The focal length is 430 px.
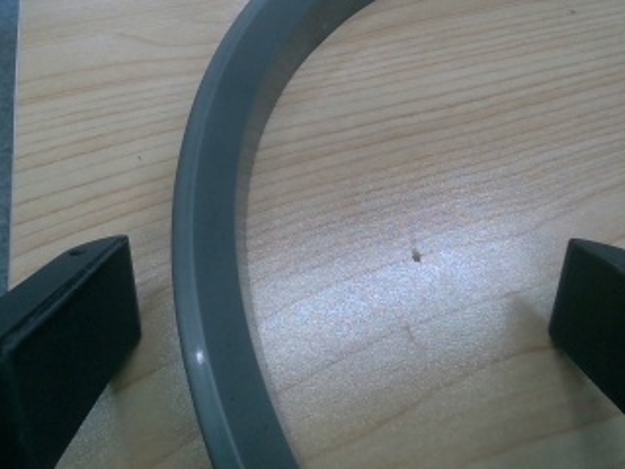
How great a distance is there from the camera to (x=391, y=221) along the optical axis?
10.9 cm

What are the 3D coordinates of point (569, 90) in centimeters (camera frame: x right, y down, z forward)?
(7.8, -4.4, 13.0)

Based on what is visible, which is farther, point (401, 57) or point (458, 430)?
point (401, 57)

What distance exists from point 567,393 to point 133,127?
0.128 metres

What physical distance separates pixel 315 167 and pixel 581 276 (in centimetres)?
6.7

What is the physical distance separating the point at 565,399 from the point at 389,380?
1.49 inches

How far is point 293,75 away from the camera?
5.14 inches

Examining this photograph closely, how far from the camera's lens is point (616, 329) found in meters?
0.072

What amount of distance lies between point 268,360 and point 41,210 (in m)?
0.072

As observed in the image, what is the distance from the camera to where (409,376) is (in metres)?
0.093

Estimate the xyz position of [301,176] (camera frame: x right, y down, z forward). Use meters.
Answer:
(-0.003, -0.016, 0.115)

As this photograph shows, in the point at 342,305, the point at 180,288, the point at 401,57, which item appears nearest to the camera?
the point at 180,288

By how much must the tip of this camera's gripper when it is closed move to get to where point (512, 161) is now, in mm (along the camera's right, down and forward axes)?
(48, -28, 5)

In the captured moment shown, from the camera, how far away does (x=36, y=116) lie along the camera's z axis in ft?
0.401

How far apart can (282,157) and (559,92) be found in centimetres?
8.7

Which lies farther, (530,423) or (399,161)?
(399,161)

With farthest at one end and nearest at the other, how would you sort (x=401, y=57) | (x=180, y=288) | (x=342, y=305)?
(x=401, y=57)
(x=342, y=305)
(x=180, y=288)

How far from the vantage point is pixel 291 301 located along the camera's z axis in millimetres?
99

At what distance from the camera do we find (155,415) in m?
0.088

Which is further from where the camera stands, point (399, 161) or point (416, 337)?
point (399, 161)

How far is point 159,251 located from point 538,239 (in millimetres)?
95

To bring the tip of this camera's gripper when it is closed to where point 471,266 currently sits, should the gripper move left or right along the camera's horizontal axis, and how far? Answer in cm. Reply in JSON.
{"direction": "right", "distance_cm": 3.2}

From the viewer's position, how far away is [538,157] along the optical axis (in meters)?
0.119

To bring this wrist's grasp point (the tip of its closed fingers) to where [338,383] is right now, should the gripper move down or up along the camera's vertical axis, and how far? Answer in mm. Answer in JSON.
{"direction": "down", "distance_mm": 25}

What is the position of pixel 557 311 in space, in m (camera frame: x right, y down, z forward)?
(0.053, 0.017, 0.092)

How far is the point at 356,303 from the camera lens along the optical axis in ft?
0.327

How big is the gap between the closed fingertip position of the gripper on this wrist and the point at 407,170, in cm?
3.1
